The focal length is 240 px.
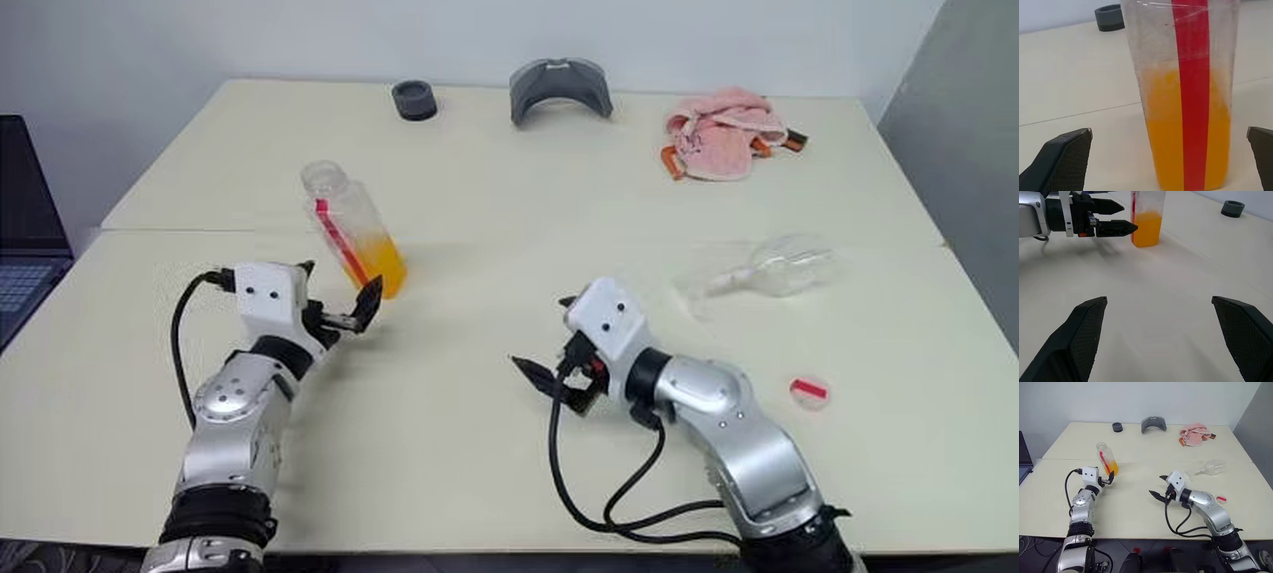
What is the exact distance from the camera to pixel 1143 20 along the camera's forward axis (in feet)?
0.333

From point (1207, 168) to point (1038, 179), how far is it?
95 millimetres

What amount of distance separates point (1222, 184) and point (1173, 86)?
0.236 ft

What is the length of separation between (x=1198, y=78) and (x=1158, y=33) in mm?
27

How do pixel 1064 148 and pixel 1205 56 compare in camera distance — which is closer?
pixel 1064 148

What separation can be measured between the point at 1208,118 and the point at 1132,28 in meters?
0.055

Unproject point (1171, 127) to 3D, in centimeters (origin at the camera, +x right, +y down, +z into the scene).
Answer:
(1.3, 1.6, 11.9)

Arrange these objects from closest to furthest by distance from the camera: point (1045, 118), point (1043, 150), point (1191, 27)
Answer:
point (1043, 150) < point (1191, 27) < point (1045, 118)

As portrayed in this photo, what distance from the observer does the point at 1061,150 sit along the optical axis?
0.072 meters

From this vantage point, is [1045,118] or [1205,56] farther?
[1045,118]

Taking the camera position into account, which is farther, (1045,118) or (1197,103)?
(1045,118)

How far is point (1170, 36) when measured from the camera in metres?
0.102

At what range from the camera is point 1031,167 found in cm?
6.5

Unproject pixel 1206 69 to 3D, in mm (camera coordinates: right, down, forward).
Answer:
(27, -11, 106)

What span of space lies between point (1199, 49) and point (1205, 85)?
0.017m

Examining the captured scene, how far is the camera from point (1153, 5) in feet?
0.323

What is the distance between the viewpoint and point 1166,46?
104 millimetres

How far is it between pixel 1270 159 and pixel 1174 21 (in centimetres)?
6.5

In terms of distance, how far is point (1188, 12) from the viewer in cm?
9.7

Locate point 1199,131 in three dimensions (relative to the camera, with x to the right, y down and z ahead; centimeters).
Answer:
(2.7, 1.8, 11.8)

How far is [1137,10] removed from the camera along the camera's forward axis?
0.101m

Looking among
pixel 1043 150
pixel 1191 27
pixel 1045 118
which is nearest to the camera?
pixel 1043 150

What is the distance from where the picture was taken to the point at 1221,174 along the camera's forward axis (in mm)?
132
